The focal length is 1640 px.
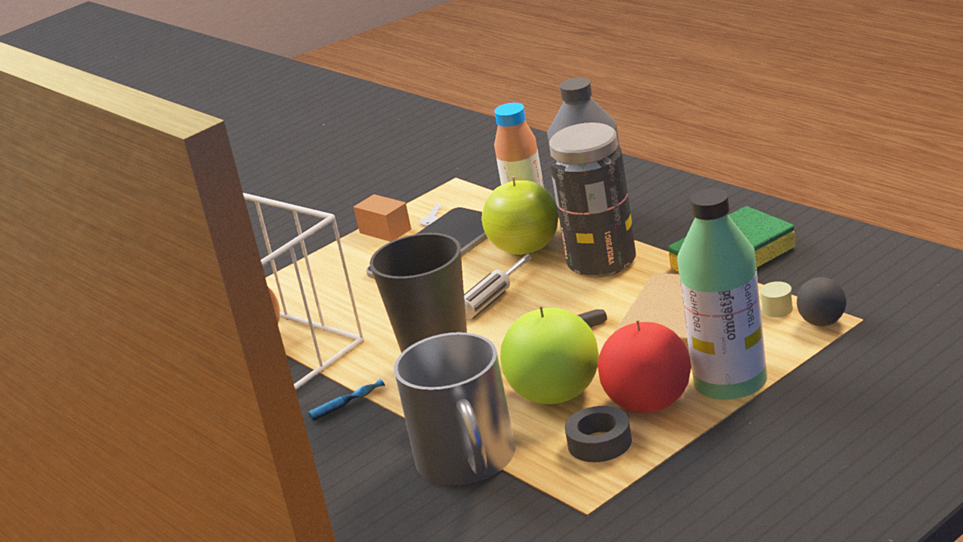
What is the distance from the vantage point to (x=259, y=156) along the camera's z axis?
199.3 centimetres

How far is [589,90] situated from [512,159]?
123mm

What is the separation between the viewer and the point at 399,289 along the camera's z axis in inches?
55.56

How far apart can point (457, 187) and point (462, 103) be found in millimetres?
1969

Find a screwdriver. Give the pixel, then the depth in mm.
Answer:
(490, 289), 1562 mm

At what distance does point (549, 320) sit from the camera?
1.374 meters

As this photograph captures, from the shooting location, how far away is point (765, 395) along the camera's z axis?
136.3cm

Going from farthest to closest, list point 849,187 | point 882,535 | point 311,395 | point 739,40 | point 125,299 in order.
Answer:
point 739,40 > point 849,187 > point 311,395 > point 882,535 > point 125,299

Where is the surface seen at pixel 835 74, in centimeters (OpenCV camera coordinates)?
(76.5, -42.5, 354.8)

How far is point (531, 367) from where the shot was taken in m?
1.360

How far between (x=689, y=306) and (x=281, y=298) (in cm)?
45.1

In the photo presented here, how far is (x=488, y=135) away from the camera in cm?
193.1

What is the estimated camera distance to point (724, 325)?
52.34 inches

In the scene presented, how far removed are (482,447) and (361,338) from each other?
1.020 ft

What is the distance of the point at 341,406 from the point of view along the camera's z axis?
1.451 m

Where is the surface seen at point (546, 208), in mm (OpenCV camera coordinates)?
(64, -62, 1618)

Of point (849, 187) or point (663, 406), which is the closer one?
point (663, 406)

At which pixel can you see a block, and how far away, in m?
[382,217], 1.716 m

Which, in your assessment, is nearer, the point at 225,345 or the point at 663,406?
the point at 225,345
